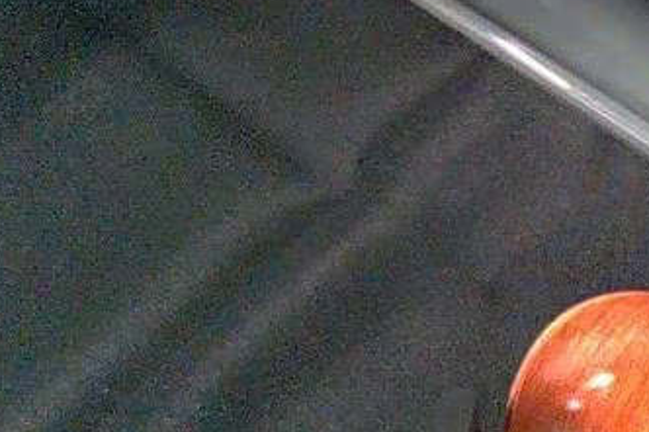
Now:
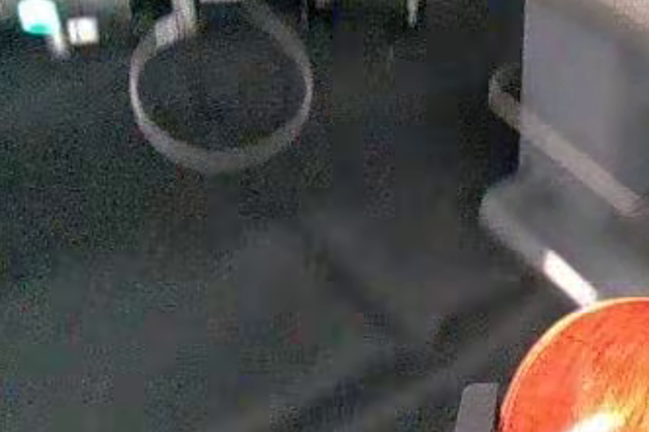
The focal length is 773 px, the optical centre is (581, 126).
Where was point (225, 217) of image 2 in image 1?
[35, 57]
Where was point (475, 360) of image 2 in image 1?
[416, 194]
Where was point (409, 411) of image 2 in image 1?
[336, 282]
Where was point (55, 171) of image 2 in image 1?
out of view
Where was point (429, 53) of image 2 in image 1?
out of view
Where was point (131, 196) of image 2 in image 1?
out of view
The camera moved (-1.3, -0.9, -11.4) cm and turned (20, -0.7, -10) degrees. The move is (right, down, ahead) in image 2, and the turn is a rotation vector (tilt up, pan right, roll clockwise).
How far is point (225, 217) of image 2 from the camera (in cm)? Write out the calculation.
Same point in image 1: (35, 57)
Lens distortion: too large to triangulate
Estimated depth ~ 38.3 cm
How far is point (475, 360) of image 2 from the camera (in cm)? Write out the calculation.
Same point in image 1: (416, 194)
Lens distortion: small
Corrected for the turn = (416, 194) rotated by (-20, 0.7, 10) degrees = (376, 451)
Shift in x = 376 - 475 = -99 px
Pixels from centre = 376 - 581 = -205 px
Depth = (focal length * move right - pixels from centre * move ahead) / shift = (773 * (-1.3) - (-205) * (-11.4)) / (-99) = (-1004.9 - 2337) / (-99) = -3341.9 / (-99) = 33.8 cm
